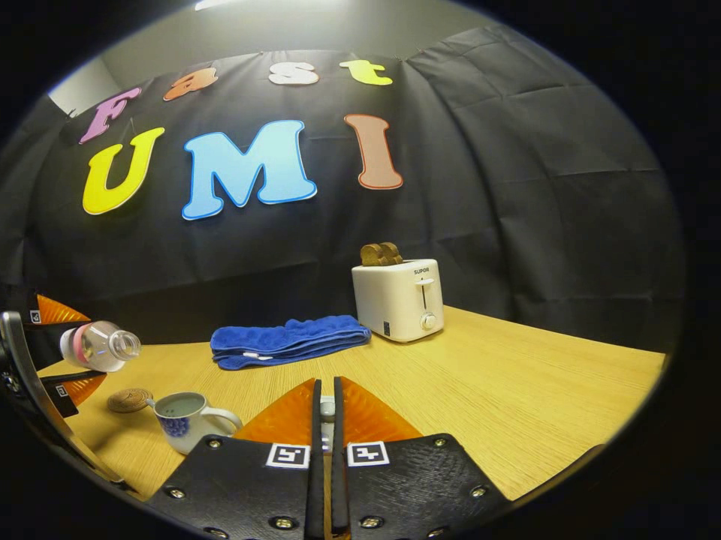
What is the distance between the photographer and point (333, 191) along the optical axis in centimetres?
66.6

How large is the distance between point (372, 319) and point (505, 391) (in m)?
0.351

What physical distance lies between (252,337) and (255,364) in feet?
0.387

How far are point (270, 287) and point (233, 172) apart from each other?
402 millimetres

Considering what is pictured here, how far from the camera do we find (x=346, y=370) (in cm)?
35.7

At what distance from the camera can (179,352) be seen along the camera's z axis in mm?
452

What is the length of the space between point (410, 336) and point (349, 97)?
95.9 cm

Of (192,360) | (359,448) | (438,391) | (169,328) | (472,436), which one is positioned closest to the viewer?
(359,448)

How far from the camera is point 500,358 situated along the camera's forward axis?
297mm

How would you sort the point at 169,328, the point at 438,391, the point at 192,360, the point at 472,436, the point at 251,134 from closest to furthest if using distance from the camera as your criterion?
the point at 472,436 → the point at 438,391 → the point at 192,360 → the point at 169,328 → the point at 251,134

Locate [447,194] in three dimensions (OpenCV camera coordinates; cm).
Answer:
(29.8, -28.5, 74.1)

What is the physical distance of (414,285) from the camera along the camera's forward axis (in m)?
0.435

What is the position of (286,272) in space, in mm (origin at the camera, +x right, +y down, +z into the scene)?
(-197, 8, 624)

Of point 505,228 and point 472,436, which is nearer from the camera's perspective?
point 472,436

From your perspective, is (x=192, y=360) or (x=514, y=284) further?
(x=514, y=284)

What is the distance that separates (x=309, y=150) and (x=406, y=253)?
0.476 metres

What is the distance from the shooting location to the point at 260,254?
0.601 m

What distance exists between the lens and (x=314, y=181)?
0.646 meters

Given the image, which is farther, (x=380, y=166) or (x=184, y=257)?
(x=380, y=166)

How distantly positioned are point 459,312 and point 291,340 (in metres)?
0.421

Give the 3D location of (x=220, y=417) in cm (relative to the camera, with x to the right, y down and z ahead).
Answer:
(-11.6, 14.7, 14.5)

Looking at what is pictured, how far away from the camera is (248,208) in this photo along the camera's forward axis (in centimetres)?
59.0

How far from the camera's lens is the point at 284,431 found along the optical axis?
2.92 inches
